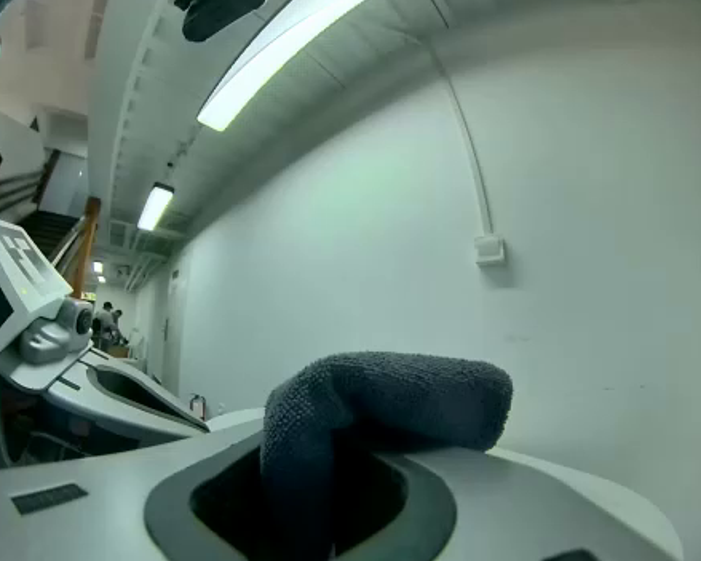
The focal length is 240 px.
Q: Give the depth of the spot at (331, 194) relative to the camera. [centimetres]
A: 124.5
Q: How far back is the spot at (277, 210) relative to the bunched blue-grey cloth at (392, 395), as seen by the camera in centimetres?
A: 149.3
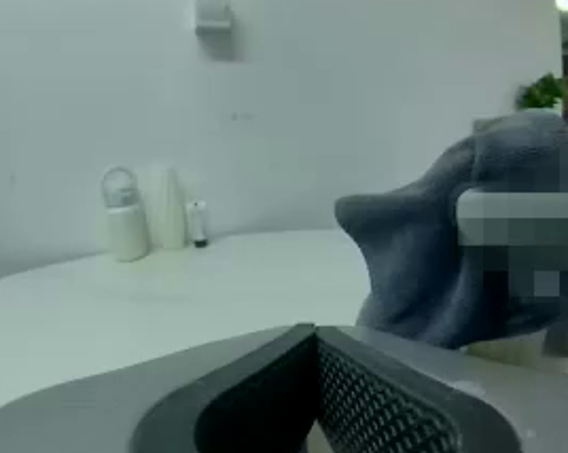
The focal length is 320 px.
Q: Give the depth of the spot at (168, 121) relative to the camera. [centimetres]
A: 73.7
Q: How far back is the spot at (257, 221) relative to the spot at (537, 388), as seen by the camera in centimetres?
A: 83.0
